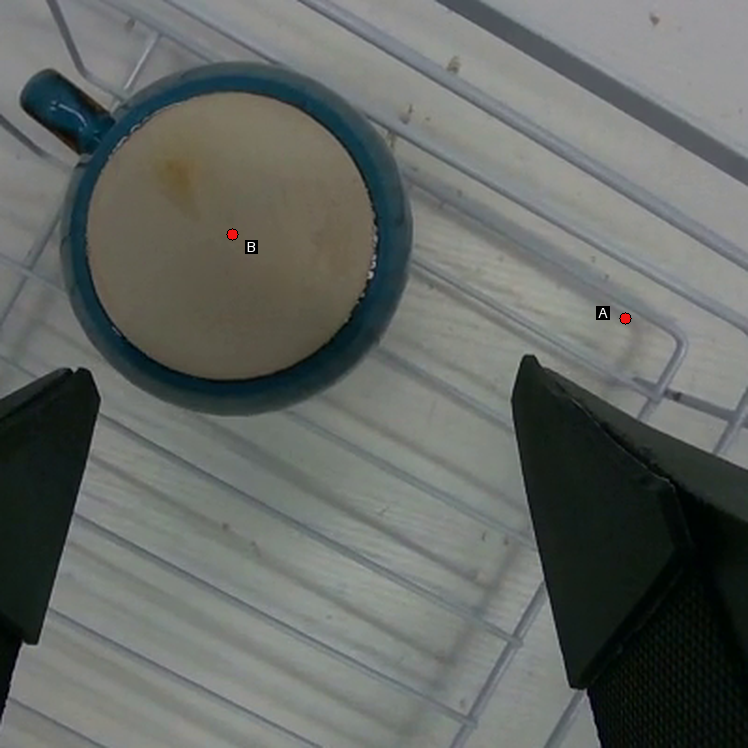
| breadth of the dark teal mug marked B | 76 millimeters |
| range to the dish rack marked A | 244 millimeters |
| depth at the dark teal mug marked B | 154 millimeters |
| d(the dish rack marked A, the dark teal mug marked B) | 150 millimeters |
